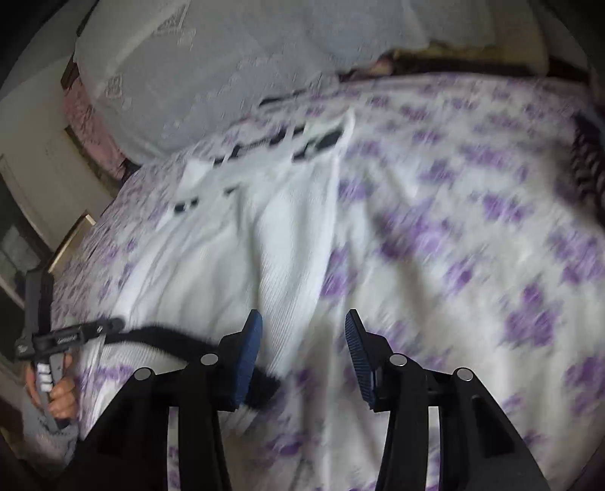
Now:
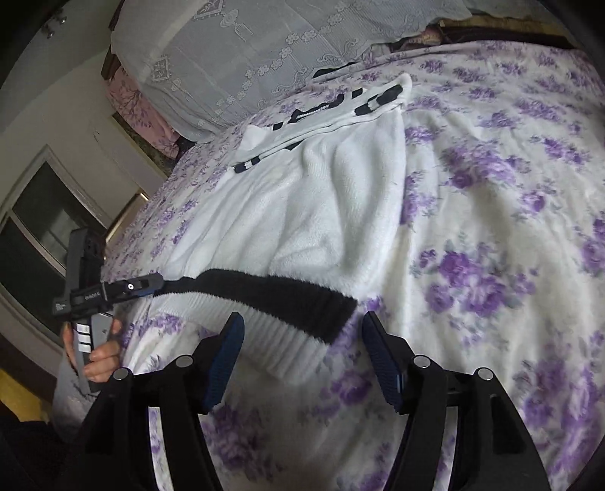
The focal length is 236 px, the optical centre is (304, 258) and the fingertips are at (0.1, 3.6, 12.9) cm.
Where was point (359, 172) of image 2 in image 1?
[287, 235]
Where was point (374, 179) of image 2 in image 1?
[301, 246]
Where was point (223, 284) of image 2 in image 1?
[170, 340]
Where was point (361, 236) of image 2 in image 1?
[285, 312]
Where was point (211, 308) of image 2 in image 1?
[162, 364]
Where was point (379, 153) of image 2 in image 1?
[309, 212]
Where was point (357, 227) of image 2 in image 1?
[281, 300]
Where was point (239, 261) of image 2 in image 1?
[180, 321]
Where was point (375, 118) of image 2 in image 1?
[311, 166]
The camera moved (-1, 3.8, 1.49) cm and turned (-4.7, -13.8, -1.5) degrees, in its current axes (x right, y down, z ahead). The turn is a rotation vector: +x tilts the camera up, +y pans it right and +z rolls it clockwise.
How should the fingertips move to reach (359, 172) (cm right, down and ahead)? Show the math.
Same point in image 1: (287, 235)
Lens distortion: too large to triangulate
Depth by eye ≈ 18.4 cm
Right of the camera ≈ 4.6 cm
Down from the camera ≈ -7.2 cm
From the fingertips = (right, down, depth) - fingertips = (4.6, -7.2, 18.4) - (0.1, 3.6, 12.9) = (4.5, -10.8, 5.5) cm
Would closing now pinch that exact spot? no
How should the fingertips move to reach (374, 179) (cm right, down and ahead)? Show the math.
Same point in image 1: (301, 246)
Lens distortion: too large to triangulate
Depth by eye ≈ 17.0 cm
Right of the camera ≈ 5.5 cm
Down from the camera ≈ -6.1 cm
From the fingertips = (right, down, depth) - fingertips = (5.5, -6.1, 17.0) - (0.1, 3.6, 12.9) = (5.4, -9.7, 4.1) cm
Would closing now pinch that exact spot? no
